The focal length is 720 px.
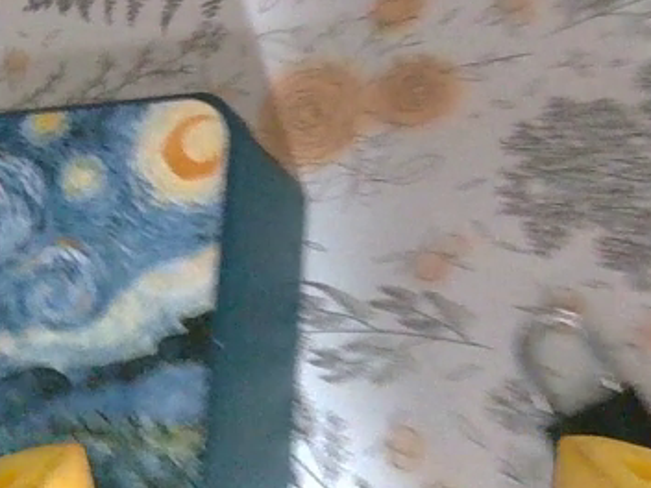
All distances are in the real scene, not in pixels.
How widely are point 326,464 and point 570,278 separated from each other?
0.343 feet

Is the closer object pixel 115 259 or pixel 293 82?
pixel 115 259

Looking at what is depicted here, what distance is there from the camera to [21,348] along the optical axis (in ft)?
0.689

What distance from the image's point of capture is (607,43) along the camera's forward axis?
0.258 m

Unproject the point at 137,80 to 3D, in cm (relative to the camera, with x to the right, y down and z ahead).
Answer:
(-8.3, -7.2, 31.3)

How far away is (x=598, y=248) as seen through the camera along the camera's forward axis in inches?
9.56

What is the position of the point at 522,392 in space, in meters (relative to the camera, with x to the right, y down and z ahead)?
(0.064, 0.048, 0.240)

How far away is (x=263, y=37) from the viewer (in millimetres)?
300

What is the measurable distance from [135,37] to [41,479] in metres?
0.272

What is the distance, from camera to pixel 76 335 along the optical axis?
8.09 inches

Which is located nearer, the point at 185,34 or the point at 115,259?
the point at 115,259

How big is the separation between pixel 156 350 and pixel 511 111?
15.2 centimetres

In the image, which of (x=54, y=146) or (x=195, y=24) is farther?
(x=195, y=24)

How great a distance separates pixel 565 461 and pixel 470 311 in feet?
0.516

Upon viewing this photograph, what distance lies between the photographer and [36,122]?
0.228 metres

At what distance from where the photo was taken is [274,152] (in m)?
0.286

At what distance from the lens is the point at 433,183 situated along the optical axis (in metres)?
0.264
